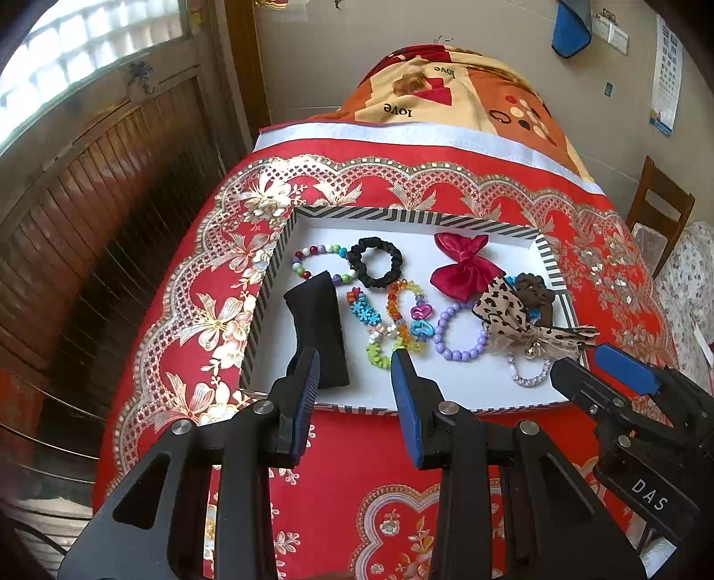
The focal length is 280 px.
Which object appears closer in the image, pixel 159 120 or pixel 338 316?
pixel 338 316

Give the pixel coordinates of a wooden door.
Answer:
[89,214]

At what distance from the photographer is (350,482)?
0.19 metres

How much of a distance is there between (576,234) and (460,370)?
13.74 inches

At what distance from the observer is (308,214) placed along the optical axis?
331 mm

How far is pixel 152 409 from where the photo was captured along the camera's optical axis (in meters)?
0.21

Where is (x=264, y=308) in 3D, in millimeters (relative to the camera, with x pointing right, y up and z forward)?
(-85, -16, 256)

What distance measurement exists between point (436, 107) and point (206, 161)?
51.2cm

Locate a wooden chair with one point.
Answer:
(660, 209)

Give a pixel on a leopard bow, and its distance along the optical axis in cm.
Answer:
(513,321), 23.2 cm

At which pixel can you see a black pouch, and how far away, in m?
(317,321), 0.228 m

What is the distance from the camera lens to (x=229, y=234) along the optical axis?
353mm

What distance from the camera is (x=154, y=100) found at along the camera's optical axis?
11.90 inches

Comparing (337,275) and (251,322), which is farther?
(337,275)

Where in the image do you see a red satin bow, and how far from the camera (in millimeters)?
(464,269), 286 millimeters

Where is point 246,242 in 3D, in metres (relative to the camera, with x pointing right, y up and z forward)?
(-0.141, 0.066, 0.343)

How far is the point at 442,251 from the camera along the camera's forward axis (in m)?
0.32

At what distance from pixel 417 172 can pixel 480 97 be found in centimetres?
31.5

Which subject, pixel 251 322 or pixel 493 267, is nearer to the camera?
pixel 251 322

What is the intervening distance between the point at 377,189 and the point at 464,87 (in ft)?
1.24

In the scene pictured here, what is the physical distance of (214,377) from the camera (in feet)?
0.79

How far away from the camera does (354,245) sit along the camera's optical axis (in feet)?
1.01

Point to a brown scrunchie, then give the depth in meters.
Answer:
[537,294], 0.252 meters
